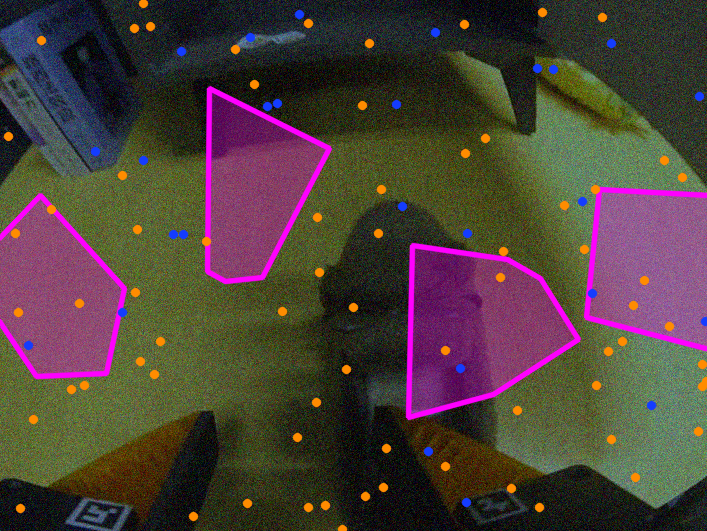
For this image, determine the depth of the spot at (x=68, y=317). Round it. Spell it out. Twenty-six centimetres.
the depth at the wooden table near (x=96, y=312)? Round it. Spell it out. Twenty-six centimetres.
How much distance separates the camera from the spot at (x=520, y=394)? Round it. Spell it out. Twenty-one centimetres.
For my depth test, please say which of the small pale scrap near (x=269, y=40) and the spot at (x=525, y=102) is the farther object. The spot at (x=525, y=102).
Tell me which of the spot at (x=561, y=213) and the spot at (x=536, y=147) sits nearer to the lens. The spot at (x=561, y=213).
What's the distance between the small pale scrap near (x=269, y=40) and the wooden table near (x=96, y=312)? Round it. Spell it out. Thirty centimetres.
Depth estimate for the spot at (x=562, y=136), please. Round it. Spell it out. Thirty-four centimetres.
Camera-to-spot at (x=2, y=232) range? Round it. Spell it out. Thirty-five centimetres.
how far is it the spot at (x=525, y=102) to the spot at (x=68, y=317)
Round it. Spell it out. Forty-seven centimetres.
